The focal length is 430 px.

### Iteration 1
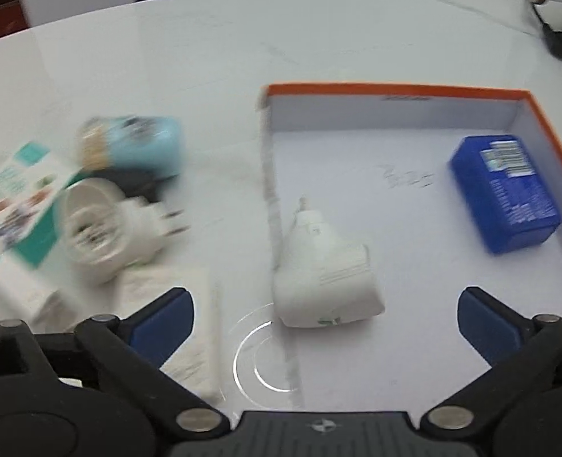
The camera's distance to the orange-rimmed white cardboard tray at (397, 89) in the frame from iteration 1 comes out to 30 centimeters.

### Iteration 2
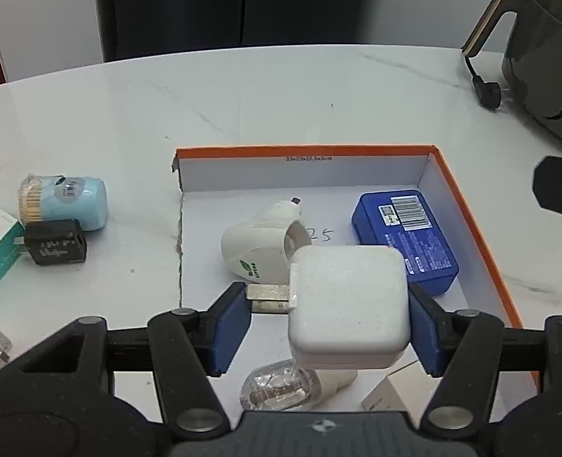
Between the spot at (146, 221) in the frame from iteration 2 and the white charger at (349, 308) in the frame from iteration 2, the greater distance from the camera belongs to the spot at (146, 221) in the frame from iteration 2.
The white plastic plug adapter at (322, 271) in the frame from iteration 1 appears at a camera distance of 22 centimeters.
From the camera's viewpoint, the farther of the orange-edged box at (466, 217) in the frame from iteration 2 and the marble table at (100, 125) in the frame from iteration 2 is the marble table.
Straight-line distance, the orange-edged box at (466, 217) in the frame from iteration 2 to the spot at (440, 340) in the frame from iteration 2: 25 centimeters.
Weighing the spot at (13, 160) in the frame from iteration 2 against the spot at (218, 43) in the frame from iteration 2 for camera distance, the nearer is the spot at (13, 160) in the frame from iteration 2.
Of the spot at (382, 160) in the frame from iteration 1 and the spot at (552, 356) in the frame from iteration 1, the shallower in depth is the spot at (552, 356) in the frame from iteration 1.
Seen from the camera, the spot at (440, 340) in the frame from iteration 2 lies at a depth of 10 centimeters.
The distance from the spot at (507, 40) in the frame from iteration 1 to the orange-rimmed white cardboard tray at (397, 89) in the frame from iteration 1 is 26 centimeters.
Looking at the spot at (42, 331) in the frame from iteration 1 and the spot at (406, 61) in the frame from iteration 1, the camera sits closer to the spot at (42, 331) in the frame from iteration 1.
